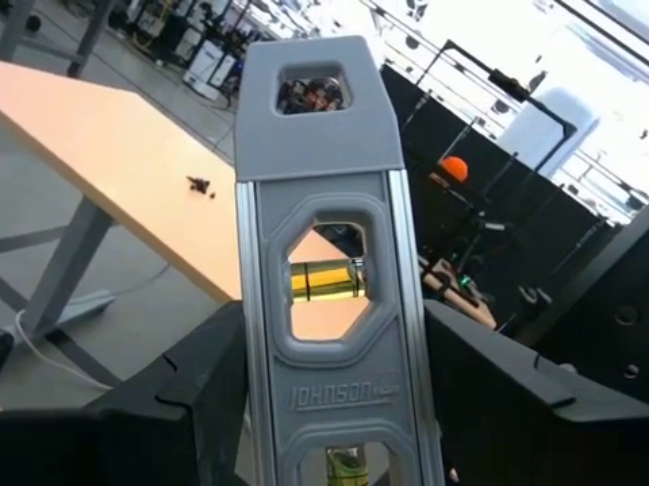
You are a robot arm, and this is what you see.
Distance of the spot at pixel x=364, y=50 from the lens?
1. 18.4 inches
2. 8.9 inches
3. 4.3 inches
3
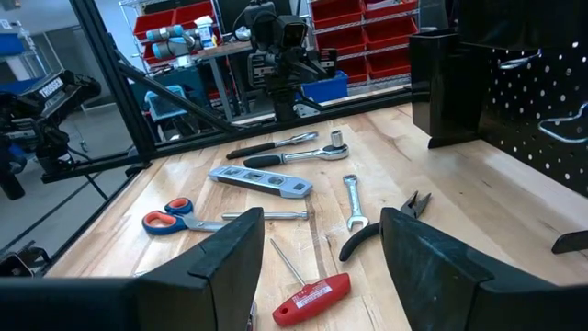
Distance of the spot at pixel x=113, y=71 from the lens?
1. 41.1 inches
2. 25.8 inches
2
